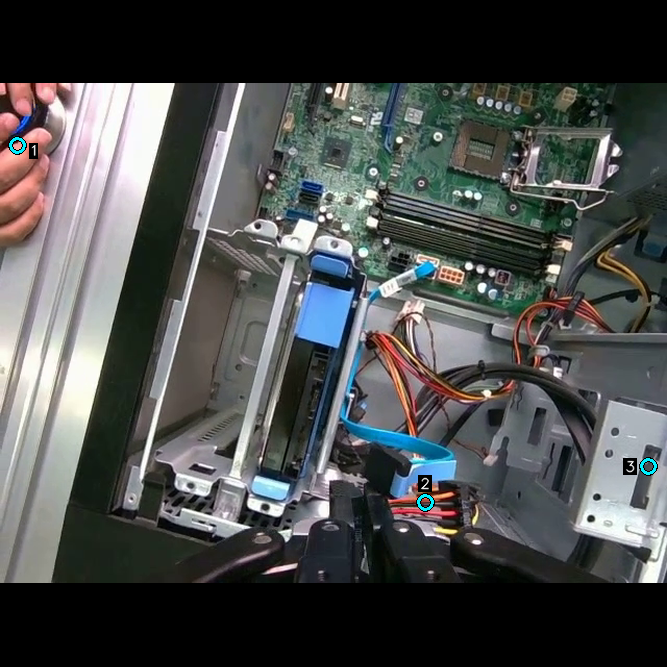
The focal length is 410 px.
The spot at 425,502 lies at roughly 171 millimetres from the camera.
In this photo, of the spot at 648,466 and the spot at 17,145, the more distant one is the spot at 17,145.
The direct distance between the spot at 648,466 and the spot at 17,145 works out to 464 millimetres.
